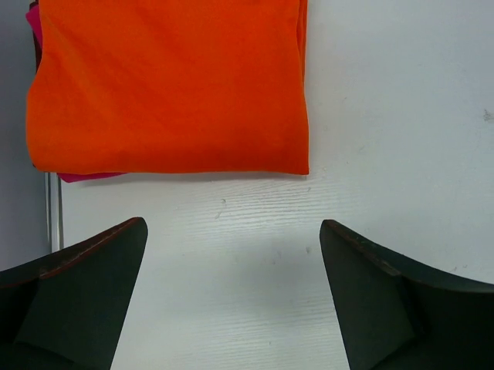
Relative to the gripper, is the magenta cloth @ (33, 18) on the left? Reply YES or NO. YES
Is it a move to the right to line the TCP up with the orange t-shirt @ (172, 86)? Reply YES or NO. NO
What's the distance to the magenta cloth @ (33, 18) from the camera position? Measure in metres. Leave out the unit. 0.321
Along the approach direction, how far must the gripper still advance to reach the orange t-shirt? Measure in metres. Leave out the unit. 0.165
